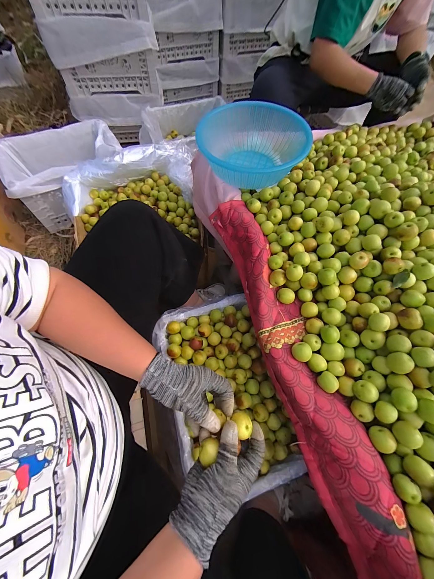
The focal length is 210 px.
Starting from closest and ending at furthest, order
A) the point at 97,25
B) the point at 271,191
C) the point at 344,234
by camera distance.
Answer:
the point at 344,234 → the point at 271,191 → the point at 97,25

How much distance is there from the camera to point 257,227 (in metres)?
0.502

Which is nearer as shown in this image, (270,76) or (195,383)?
(195,383)

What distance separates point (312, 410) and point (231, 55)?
1732mm

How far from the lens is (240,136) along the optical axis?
64.6cm

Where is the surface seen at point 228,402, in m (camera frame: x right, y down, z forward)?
(0.018, 0.170, 0.323)

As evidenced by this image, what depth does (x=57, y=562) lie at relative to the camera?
0.162 meters

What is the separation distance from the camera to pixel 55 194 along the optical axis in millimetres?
869

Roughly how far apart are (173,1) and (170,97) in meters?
0.392

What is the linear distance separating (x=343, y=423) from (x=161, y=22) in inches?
66.06

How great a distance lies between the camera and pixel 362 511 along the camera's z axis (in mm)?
302

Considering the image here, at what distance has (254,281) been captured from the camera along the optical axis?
46.8 cm

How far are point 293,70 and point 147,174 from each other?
2.212 ft

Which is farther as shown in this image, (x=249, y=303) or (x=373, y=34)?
(x=373, y=34)

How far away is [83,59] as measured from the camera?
974mm

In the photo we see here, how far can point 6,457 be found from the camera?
0.525 feet

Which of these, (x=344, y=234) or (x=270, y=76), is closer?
(x=344, y=234)

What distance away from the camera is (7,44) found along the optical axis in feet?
4.970

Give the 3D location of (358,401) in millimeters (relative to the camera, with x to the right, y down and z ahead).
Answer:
(240, 189, 362)

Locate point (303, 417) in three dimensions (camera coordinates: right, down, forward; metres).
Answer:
(0.150, 0.220, 0.370)

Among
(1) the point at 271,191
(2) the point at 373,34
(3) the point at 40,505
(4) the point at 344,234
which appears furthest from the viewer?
(2) the point at 373,34

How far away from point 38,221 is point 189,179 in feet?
2.342

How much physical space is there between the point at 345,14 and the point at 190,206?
72.2 cm
